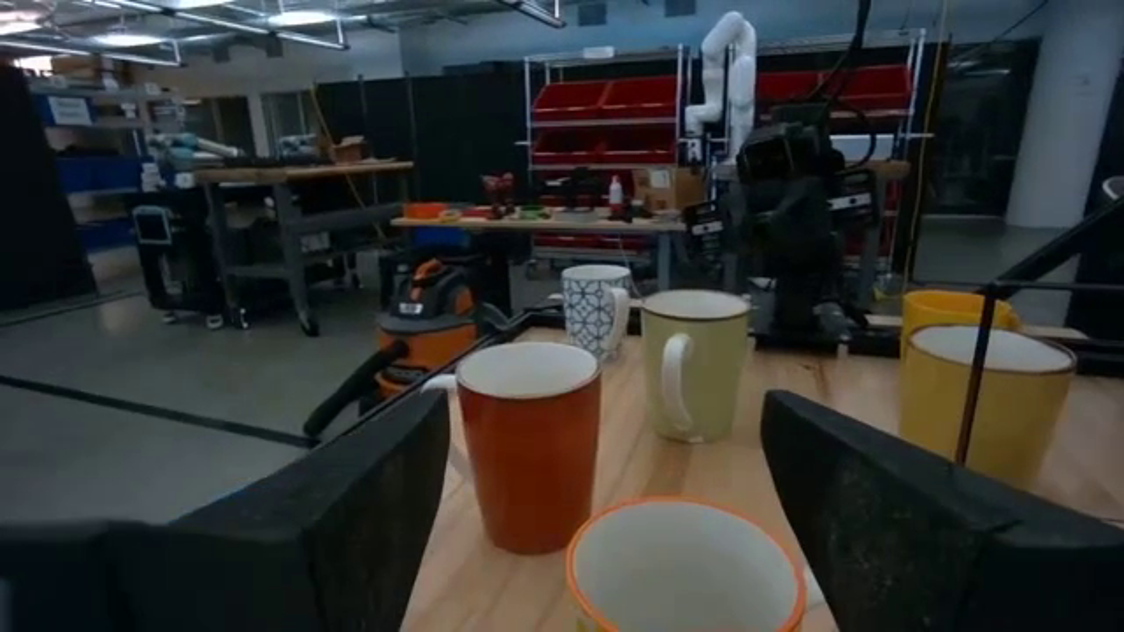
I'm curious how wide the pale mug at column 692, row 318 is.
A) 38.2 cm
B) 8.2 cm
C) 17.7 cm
B
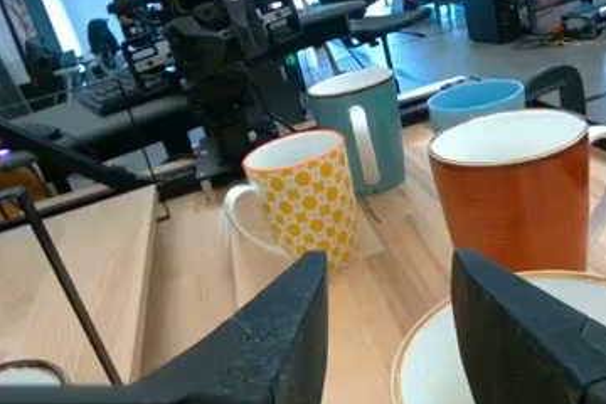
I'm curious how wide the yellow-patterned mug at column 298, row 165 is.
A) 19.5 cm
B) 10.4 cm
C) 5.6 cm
B
